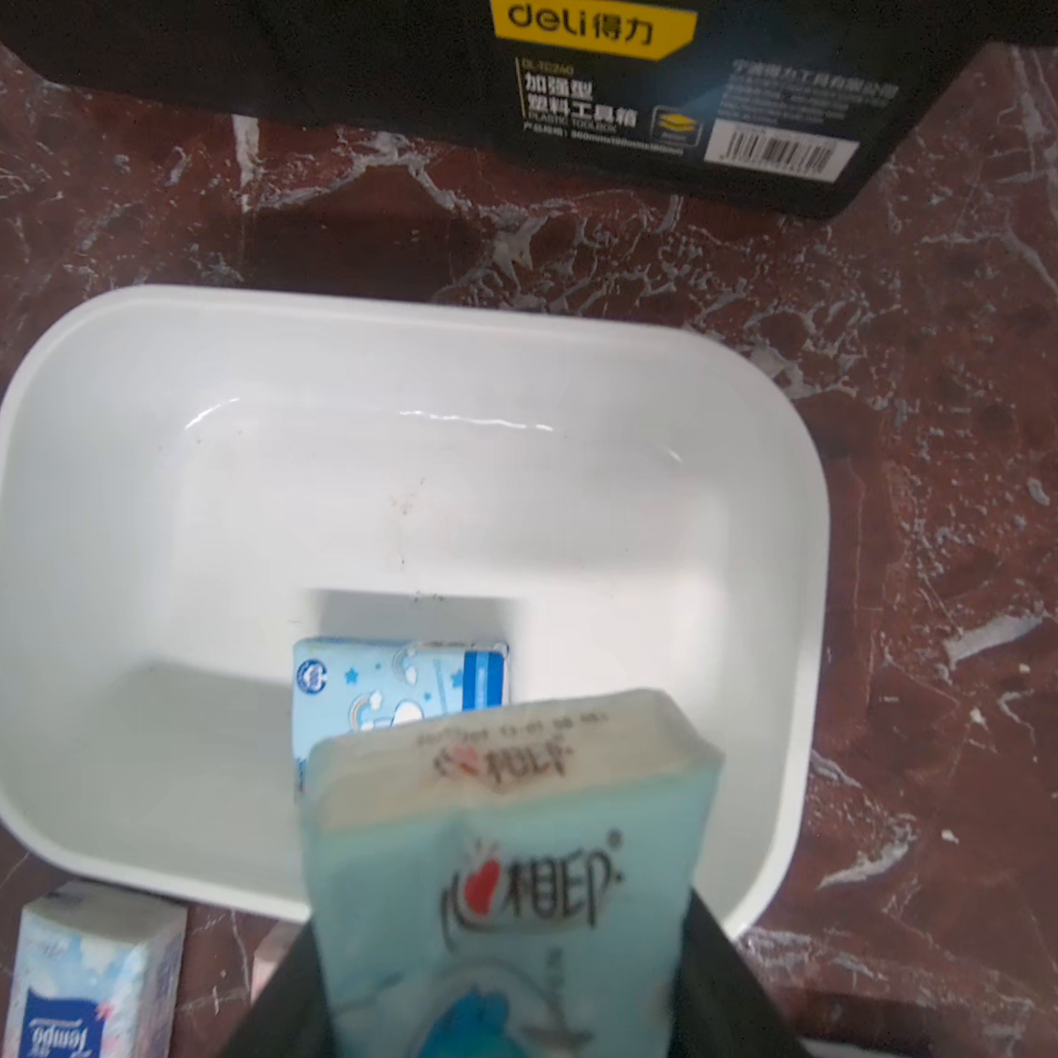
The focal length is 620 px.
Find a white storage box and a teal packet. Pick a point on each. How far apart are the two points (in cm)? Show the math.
White storage box: at (274, 468), depth ≈ 24.3 cm
Teal packet: at (500, 835), depth ≈ 6.5 cm
Offset in the image plane ≈ 10.6 cm
Depth offset = 24.3 - 6.5 = 17.8 cm
Straight-line distance = sqrt(offset in the image plane^2 + depth offset^2) = sqrt(10.6^2 + 17.8^2) = 20.7 cm
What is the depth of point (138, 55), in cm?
22.5
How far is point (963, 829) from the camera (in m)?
0.216
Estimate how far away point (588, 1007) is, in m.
0.071
